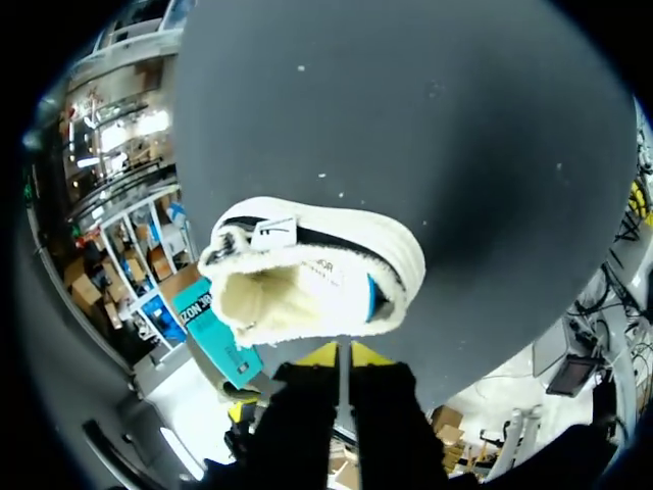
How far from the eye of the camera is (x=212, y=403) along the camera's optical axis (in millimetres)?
2408

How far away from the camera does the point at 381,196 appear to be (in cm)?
14.2

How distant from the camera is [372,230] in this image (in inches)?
5.34

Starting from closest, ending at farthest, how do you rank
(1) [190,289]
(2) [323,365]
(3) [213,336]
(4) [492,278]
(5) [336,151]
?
(2) [323,365] → (4) [492,278] → (5) [336,151] → (3) [213,336] → (1) [190,289]

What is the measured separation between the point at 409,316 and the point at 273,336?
11.8 centimetres

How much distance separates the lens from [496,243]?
10.8cm

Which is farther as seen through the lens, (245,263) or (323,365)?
(245,263)

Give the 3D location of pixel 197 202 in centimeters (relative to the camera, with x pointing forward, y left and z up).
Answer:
(36.3, 29.9, 12.2)

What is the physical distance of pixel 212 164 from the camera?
0.26m

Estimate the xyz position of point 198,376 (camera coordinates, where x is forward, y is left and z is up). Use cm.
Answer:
(272.2, 247.8, -200.5)

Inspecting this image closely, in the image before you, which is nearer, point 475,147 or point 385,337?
point 475,147

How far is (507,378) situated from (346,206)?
144.7 cm

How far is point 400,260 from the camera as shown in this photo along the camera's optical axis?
125mm

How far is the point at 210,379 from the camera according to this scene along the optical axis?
1439mm

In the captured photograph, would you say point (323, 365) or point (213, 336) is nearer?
point (323, 365)

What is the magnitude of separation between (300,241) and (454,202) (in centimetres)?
10.4

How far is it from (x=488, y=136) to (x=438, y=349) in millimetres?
181

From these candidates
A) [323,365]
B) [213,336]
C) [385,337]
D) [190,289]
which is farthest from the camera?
[190,289]

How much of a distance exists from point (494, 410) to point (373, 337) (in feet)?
6.08

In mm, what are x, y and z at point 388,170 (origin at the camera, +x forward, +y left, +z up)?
(129, -31, 59)

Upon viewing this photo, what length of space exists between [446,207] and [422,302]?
0.08m

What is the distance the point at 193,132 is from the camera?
258mm

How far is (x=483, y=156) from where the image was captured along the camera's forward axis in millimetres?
90
